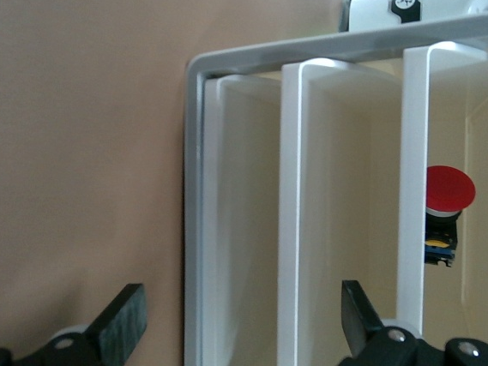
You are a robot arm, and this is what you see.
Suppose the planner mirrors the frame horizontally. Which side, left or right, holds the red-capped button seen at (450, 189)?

Left.

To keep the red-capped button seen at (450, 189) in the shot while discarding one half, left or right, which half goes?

Left.

